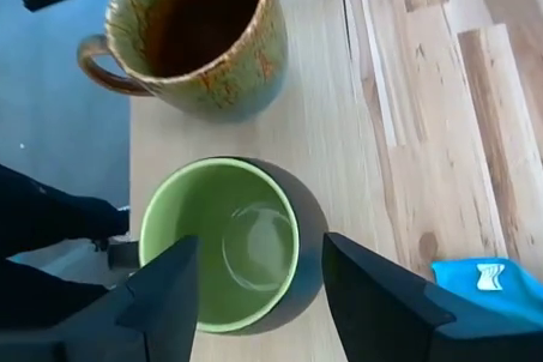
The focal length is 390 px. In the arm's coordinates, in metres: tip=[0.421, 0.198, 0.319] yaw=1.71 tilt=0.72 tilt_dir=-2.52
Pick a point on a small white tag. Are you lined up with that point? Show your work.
Small white tag: pixel (489, 284)
Where the gripper would land, going straight down: (359, 276)
Gap right in the picture ≈ 0.114 m
Gap up in the picture ≈ -0.009 m
Picture right, in the arm's axes = (cos(yaw), sin(yaw)) = (cos(1.71), sin(1.71)) = (-0.139, 0.990)
Picture up, in the arm's axes = (-sin(yaw), cos(yaw)) = (-0.990, -0.139)
Move = gap right * picture right + gap up * picture up = 0.114 * (-0.139, 0.990) + (-0.009) * (-0.990, -0.139) = (-0.007, 0.114) m
New position = tip + move = (0.421, 0.198) + (-0.007, 0.114) = (0.414, 0.312) m
Distance to move = sqrt((-0.007)^2 + 0.114^2) = 0.114 m
Lined up (within 0.02 m)? 0.114 >= 0.02, so no
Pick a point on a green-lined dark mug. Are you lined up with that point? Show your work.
Green-lined dark mug: pixel (230, 200)
Where the gripper would land, going straight down: (359, 276)
Gap right in the picture ≈ -0.061 m
Gap up in the picture ≈ 0.044 m
Picture right, in the arm's axes = (cos(yaw), sin(yaw)) = (cos(1.71), sin(1.71)) = (-0.139, 0.990)
Picture up, in the arm's axes = (-sin(yaw), cos(yaw)) = (-0.990, -0.139)
Move = gap right * picture right + gap up * picture up = -0.061 * (-0.139, 0.990) + 0.044 * (-0.990, -0.139) = (-0.035, -0.067) m
New position = tip + move = (0.421, 0.198) + (-0.035, -0.067) = (0.386, 0.131) m
Distance to move = sqrt((-0.035)^2 + (-0.067)^2) = 0.076 m
Lined up (within 0.02 m)? 0.076 >= 0.02, so no
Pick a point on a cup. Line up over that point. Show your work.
Cup: pixel (193, 38)
Where the gripper would land, going straight down: (359, 276)
Gap right in the picture ≈ -0.084 m
Gap up in the picture ≈ 0.160 m
Picture right, in the arm's axes = (cos(yaw), sin(yaw)) = (cos(1.71), sin(1.71)) = (-0.139, 0.990)
Picture up, in the arm's axes = (-sin(yaw), cos(yaw)) = (-0.990, -0.139)
Move = gap right * picture right + gap up * picture up = -0.084 * (-0.139, 0.990) + 0.160 * (-0.990, -0.139) = (-0.147, -0.105) m
New position = tip + move = (0.421, 0.198) + (-0.147, -0.105) = (0.274, 0.093) m
Distance to move = sqrt((-0.147)^2 + (-0.105)^2) = 0.181 m
Lined up to begin with (within 0.02 m)? 0.181 >= 0.02, so no
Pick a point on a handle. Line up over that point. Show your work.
Handle: pixel (92, 48)
Where the gripper would land, going straight down: (359, 276)
Gap right in the picture ≈ -0.136 m
Gap up in the picture ≈ 0.140 m
Picture right, in the arm's axes = (cos(yaw), sin(yaw)) = (cos(1.71), sin(1.71)) = (-0.139, 0.990)
Picture up, in the arm's axes = (-sin(yaw), cos(yaw)) = (-0.990, -0.139)
Move = gap right * picture right + gap up * picture up = -0.136 * (-0.139, 0.990) + 0.140 * (-0.990, -0.139) = (-0.120, -0.154) m
New position = tip + move = (0.421, 0.198) + (-0.120, -0.154) = (0.301, 0.044) m
Distance to move = sqrt((-0.120)^2 + (-0.154)^2) = 0.195 m
Lined up to begin with (within 0.02 m)? 0.195 >= 0.02, so no
